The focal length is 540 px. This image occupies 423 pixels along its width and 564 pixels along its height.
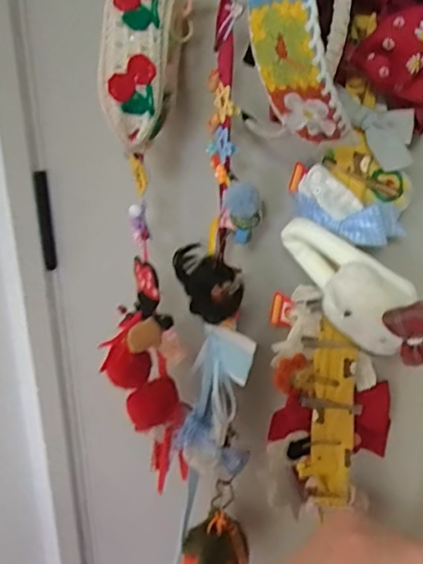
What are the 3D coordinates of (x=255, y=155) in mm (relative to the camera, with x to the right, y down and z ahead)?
(41, -117, 489)

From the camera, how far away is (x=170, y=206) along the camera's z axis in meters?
0.58

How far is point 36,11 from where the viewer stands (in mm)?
634

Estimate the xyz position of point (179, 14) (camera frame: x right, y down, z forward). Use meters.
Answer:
(-0.026, -0.217, 0.424)

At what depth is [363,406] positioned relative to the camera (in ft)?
1.52

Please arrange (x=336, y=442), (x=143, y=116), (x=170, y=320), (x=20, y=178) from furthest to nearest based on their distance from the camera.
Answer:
1. (x=20, y=178)
2. (x=170, y=320)
3. (x=336, y=442)
4. (x=143, y=116)

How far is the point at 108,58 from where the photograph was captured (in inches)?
15.28

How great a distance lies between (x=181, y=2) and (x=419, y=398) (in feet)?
1.27

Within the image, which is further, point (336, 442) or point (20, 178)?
point (20, 178)

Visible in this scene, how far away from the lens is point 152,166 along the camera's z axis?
1.792ft

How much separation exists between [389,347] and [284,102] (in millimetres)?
186

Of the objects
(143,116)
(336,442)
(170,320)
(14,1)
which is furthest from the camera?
(14,1)

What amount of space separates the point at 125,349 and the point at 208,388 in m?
0.09

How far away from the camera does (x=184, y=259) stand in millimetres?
473

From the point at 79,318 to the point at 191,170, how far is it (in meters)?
0.43

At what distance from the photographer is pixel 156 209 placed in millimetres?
577

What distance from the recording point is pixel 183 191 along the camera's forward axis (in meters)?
0.57

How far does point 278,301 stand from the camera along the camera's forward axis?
48.5cm

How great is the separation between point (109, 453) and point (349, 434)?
0.61 m

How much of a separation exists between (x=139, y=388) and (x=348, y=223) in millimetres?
303

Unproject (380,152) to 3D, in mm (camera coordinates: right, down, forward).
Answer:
(116, -88, 356)

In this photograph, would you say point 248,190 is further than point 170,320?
No

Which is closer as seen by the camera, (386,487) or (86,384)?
(386,487)
